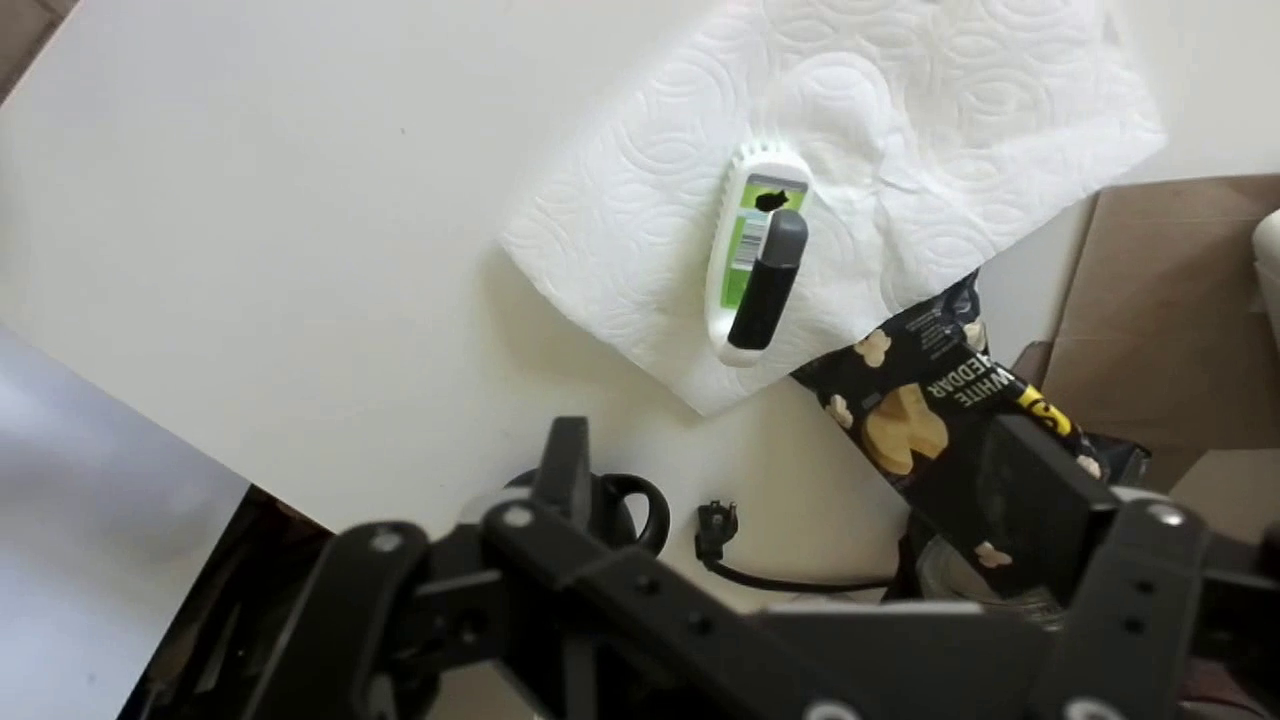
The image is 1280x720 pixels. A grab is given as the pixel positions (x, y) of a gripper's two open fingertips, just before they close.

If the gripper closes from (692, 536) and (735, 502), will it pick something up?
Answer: No

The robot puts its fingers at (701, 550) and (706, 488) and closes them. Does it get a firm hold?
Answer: Yes

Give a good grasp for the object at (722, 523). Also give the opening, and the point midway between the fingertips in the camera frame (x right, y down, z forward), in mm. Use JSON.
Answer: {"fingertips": [[681, 517], [746, 521]], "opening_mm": 46, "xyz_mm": [48, 111, 515]}

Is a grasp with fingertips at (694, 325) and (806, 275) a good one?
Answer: Yes

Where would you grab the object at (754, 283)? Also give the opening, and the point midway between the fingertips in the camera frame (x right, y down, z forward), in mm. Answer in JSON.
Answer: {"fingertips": [[711, 226], [824, 277]], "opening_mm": 60, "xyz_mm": [58, -52, 346]}

